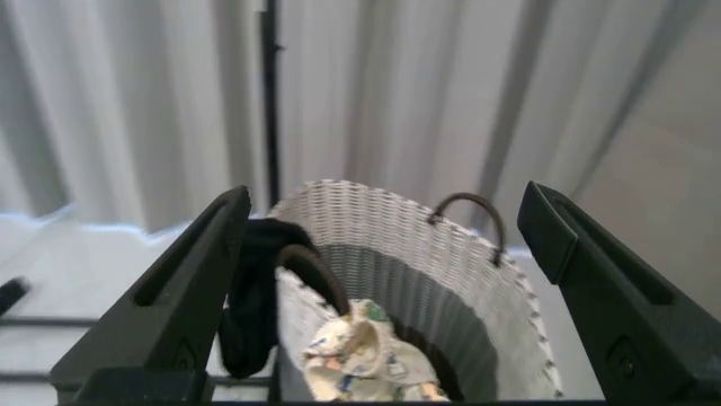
**Question:** Next, the distance between point (82, 37) and point (97, 41).
[A] 2.2 centimetres [B] 1.1 centimetres [C] 4.4 centimetres [D] 0.6 centimetres
**Answer:** [C]

**Question:** Find the distance between point (97, 41) and the camera.
[A] 94.7 centimetres [B] 162.1 centimetres [C] 55.3 centimetres [D] 32.3 centimetres
**Answer:** [A]

**Question:** Which has the larger depth value, point (82, 37) or point (375, 212)?
[A] point (82, 37) [B] point (375, 212)
**Answer:** [A]

**Question:** How far does the camera sit from point (187, 199)?
[A] 44.4 centimetres [B] 26.6 centimetres [C] 123.4 centimetres [D] 74.0 centimetres
**Answer:** [C]

**Question:** Tell me how far into the scene point (248, 85) sits, measured from the camera.
[A] 160.5 centimetres [B] 104.2 centimetres
**Answer:** [B]

**Question:** If I'm looking through this camera, how far away is point (573, 167)?
[A] 43.9 centimetres [B] 26.2 centimetres [C] 123.5 centimetres [D] 73.7 centimetres
**Answer:** [C]

**Question:** If I'm looking through this camera, how far away is point (443, 133)?
[A] 113.6 centimetres [B] 73.8 centimetres
**Answer:** [A]

